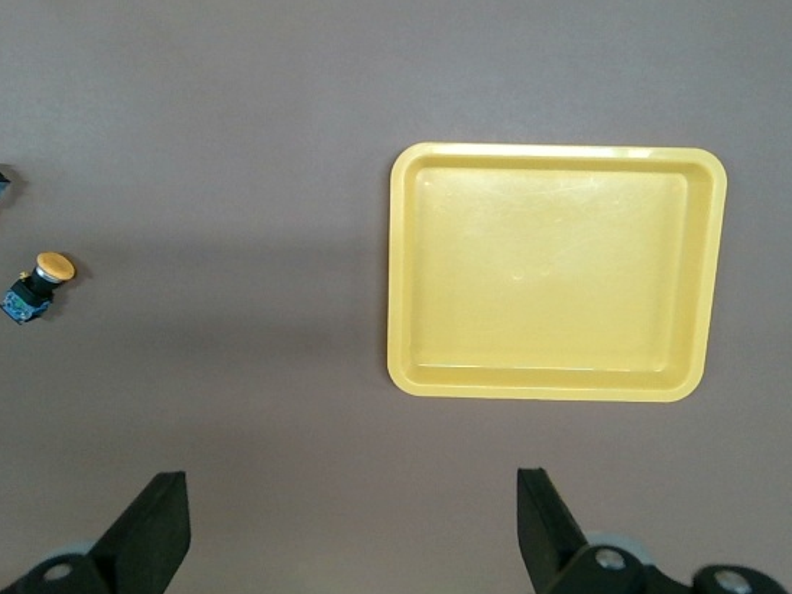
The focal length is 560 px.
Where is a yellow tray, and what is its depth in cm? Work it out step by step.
Pixel: (554, 275)
Opposite edges: (387, 269), (715, 275)
Apparent size = sqrt((715 - 387)^2 + (275 - 269)^2) = 328 px
Actual size: about 33.7 cm
Depth = focal length * actual size / apparent size = 560 * 33.7 / 328 = 57.5 cm
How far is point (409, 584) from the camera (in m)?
0.667
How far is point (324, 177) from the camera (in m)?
0.584
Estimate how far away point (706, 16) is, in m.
0.544
